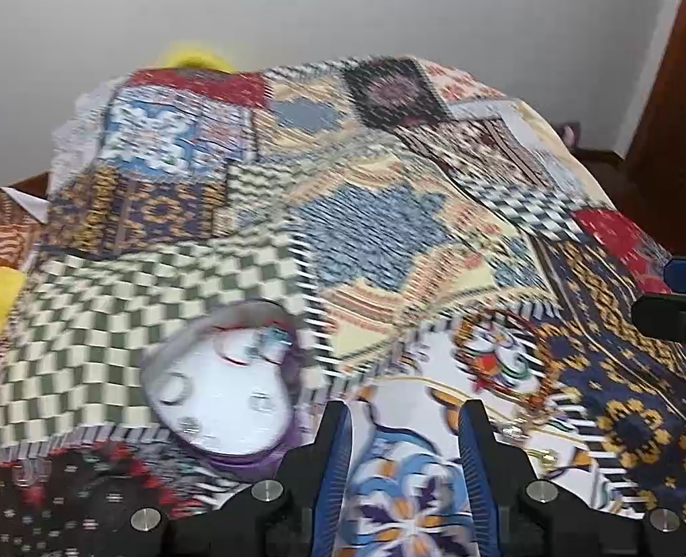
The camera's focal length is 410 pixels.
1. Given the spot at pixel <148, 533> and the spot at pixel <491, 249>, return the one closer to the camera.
spot at pixel <148, 533>
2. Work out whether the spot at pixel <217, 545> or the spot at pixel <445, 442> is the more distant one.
spot at pixel <445, 442>
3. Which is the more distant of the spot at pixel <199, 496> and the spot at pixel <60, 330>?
spot at pixel <60, 330>
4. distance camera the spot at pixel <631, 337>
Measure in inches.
9.1
